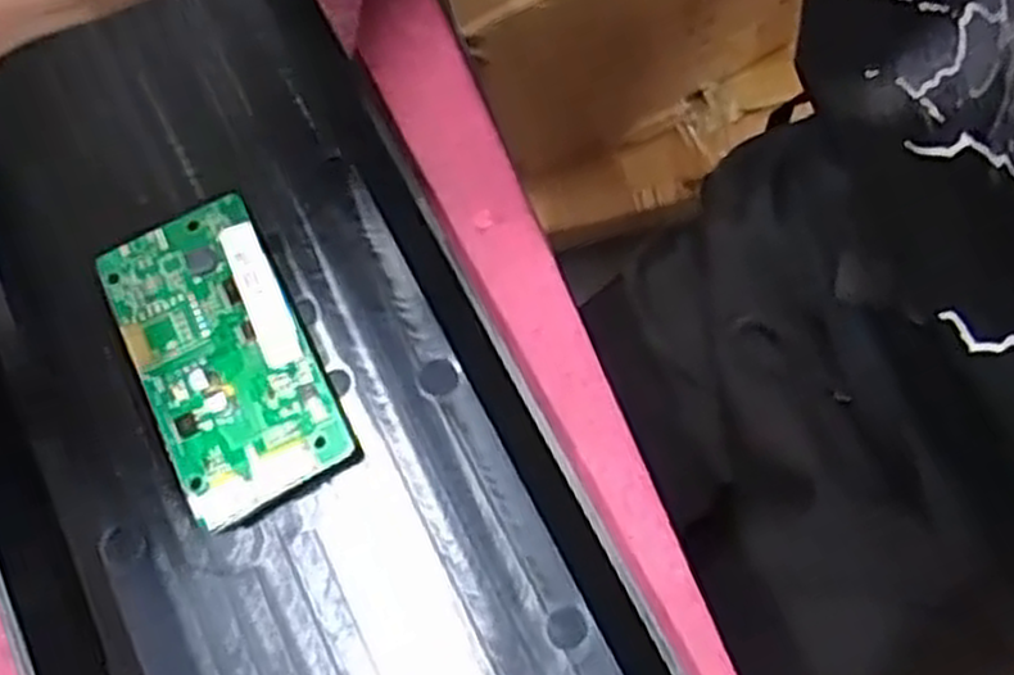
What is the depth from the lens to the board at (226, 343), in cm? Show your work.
Edge pixels: (153, 227), (284, 499)
Real span across the view ≈ 9.0 cm
Apparent span = √((284 - 153)² + (499 - 227)²) = 302 px
Focal length ≈ 1010 px
Distance from the camera = focal length · real span / apparent span = 1010 · 9.0 / 302 = 30.1 cm
